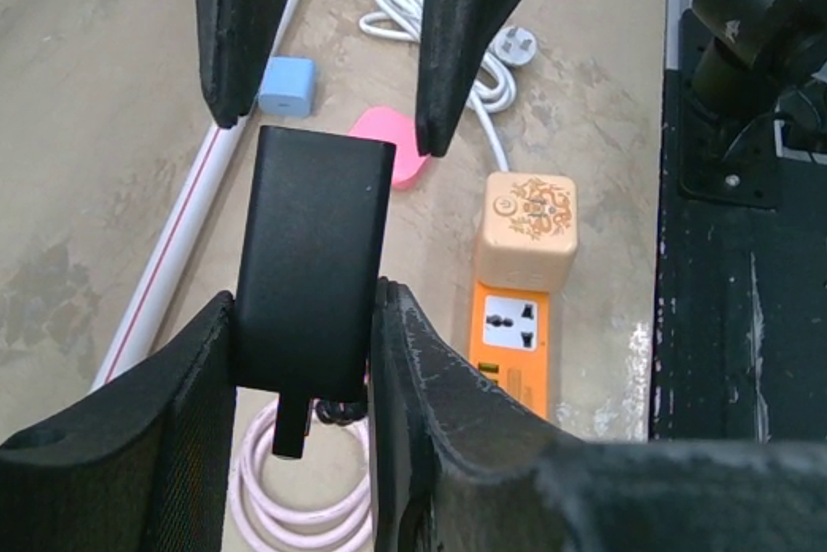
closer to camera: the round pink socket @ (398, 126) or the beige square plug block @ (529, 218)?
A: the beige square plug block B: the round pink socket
A
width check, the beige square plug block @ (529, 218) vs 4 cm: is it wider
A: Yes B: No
A
